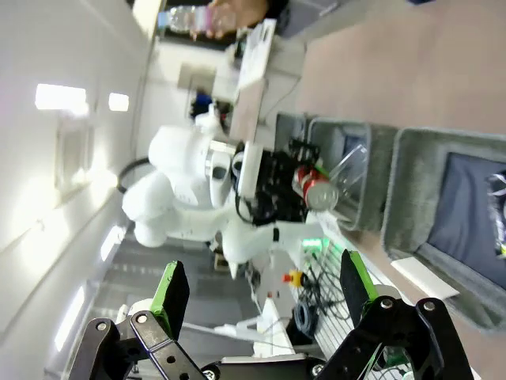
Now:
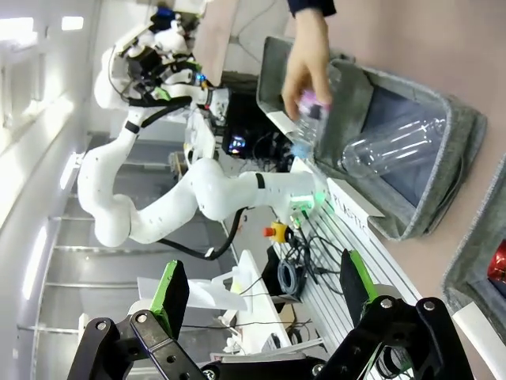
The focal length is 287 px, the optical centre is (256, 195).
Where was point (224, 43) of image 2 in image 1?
[253, 124]
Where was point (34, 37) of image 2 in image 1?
[86, 110]
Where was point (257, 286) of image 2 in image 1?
[276, 327]
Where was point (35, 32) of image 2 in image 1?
[87, 104]
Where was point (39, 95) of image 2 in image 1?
[87, 164]
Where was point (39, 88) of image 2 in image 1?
[87, 157]
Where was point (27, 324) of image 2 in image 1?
[54, 370]
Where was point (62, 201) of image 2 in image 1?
[101, 271]
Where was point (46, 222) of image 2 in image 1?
[84, 285]
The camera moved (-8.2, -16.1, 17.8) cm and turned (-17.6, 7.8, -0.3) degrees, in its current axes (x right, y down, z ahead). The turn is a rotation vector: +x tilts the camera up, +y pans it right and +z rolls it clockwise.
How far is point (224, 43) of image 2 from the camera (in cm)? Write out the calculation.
Same point in image 1: (253, 124)
Lens distortion: too large to triangulate
Estimated depth ≈ 158.9 cm
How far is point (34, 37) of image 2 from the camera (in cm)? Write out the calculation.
Same point in image 1: (86, 110)
Lens distortion: too large to triangulate
Estimated depth ≈ 210.9 cm
